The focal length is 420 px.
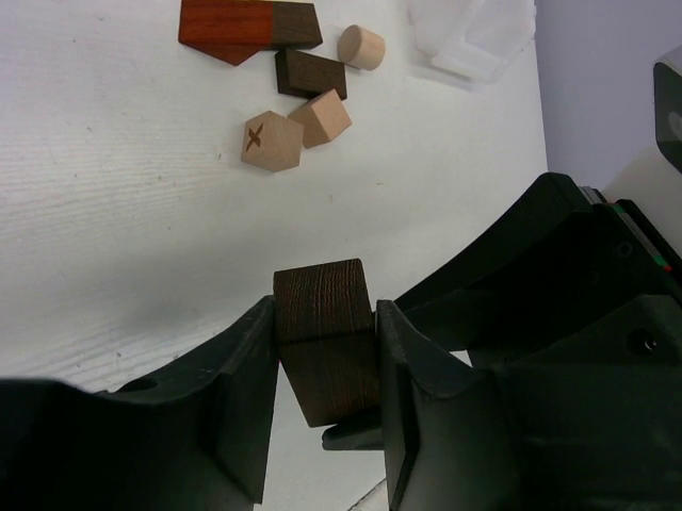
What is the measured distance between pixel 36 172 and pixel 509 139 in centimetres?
56.3

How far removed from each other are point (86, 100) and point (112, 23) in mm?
49

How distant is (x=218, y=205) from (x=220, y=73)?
0.091 m

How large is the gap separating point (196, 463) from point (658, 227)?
17.2 centimetres

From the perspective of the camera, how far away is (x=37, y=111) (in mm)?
213

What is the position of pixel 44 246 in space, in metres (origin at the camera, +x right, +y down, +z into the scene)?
(-0.158, -0.007, 0.214)

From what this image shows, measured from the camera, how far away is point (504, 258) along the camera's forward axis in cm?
17.2

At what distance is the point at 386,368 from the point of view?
10.4cm

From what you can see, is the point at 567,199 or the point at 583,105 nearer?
the point at 567,199

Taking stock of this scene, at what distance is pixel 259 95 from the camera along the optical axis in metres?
0.306

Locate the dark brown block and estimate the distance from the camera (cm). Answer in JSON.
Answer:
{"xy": [325, 356], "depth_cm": 13.3}

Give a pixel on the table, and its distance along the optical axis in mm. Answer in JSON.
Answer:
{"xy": [128, 234], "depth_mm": 243}

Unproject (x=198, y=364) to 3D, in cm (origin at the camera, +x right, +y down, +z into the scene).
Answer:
(-3.1, 2.2, 8.7)

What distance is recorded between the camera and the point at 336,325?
0.422 ft

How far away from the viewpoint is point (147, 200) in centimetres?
25.0

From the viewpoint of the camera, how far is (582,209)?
6.19 inches

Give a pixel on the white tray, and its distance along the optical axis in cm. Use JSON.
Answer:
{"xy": [468, 37], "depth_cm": 41.0}

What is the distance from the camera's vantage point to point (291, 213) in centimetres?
32.8

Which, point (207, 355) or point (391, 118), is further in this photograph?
point (391, 118)

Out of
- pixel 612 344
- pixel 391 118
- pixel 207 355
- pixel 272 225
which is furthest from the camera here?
pixel 391 118
